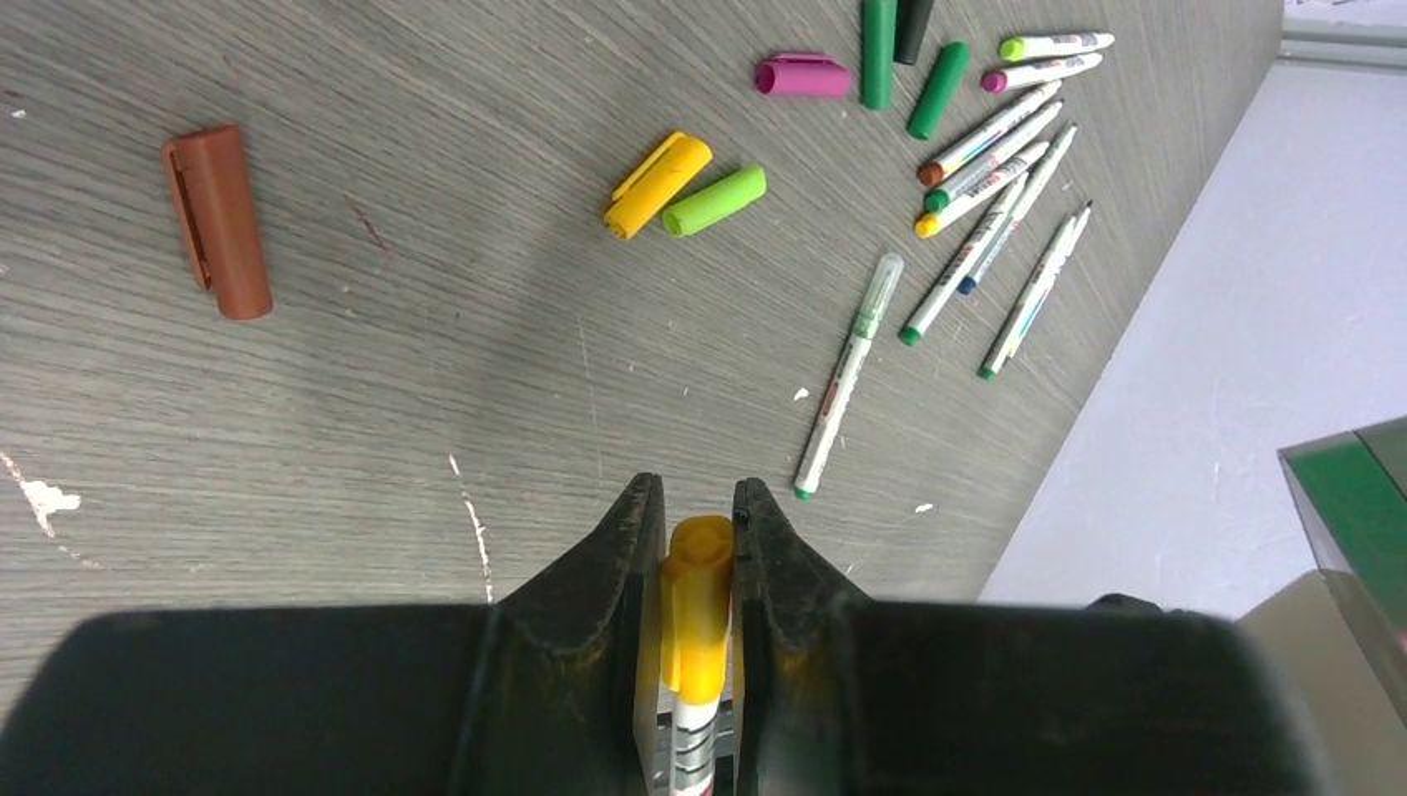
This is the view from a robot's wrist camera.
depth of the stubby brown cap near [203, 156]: 0.146 m
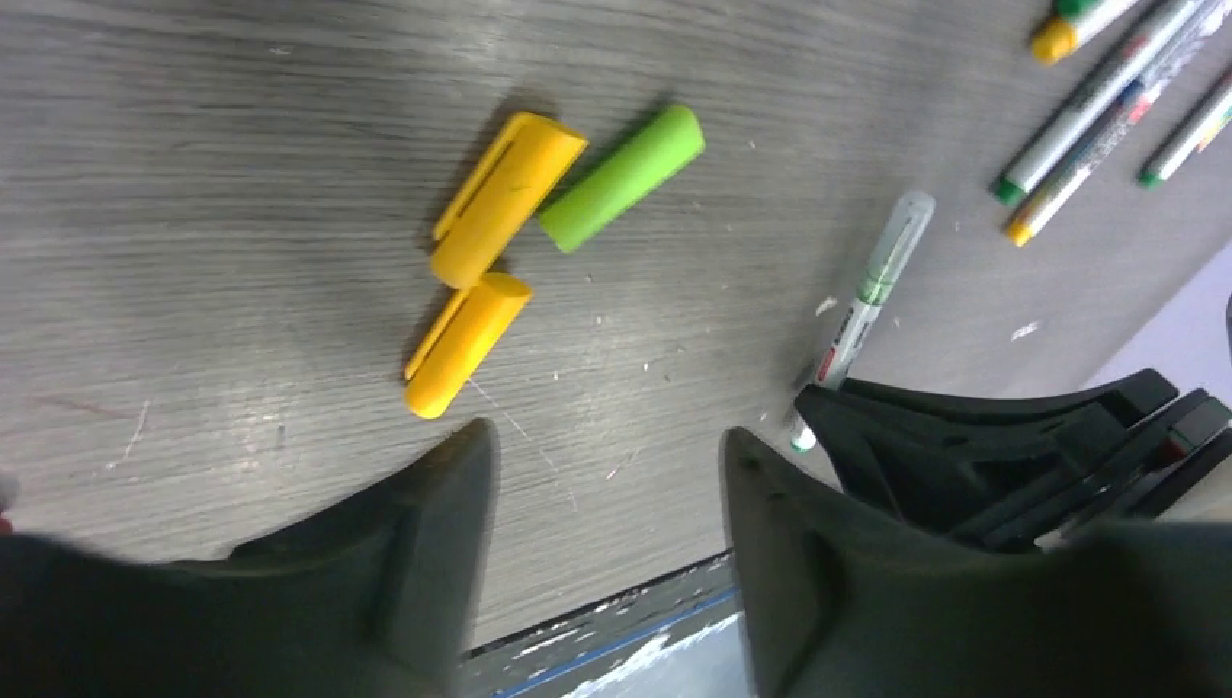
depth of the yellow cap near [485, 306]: 0.145 m
